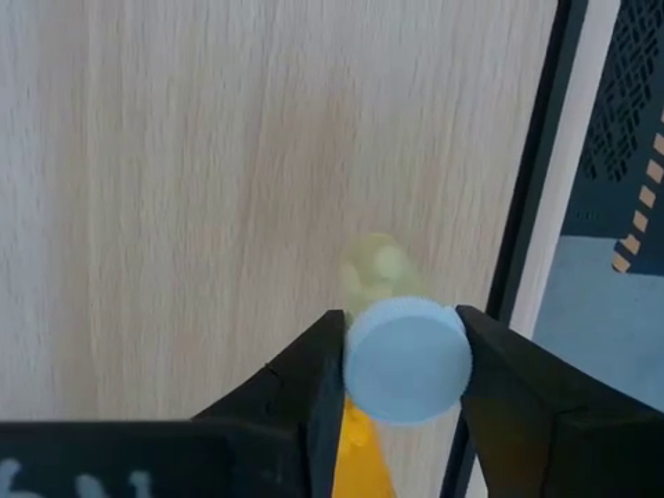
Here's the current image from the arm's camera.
**Question:** Which sits closer to the camera, pixel [581, 72] or the round white cap located at [406, 363], in this frame? Tell me briefly.
**Answer:** It's the round white cap located at [406, 363].

**Question:** Tell me the distance from the viewpoint to pixel [157, 331]. In centimetres, please. Tell me briefly.
**Answer:** Approximately 14.5 centimetres.

**Question:** I need to know which is nearer the camera, pixel [464, 400] or pixel [529, 277]. Tell me briefly.
**Answer:** Pixel [464, 400], it seems.

**Question:** Determine whether pixel [635, 379] is positioned farther from the camera than pixel [634, 477]. Yes or no?
**Answer:** yes

**Question:** how far away is pixel [220, 145] from the camera in this shot
In centimetres, please. Tell me briefly.
**Answer:** Somewhere near 13.0 centimetres.

**Question:** Based on this photo, what's the distance between the round white cap located at [406, 363] and pixel [581, 72]? In centimetres, please. Tell me briefly.
**Answer:** It comes to 12.0 centimetres.

**Question:** Give me the direct distance from pixel [464, 400] to pixel [529, 277]. In centimetres, please. Tell me briefly.
**Answer:** About 8.6 centimetres, straight-line.

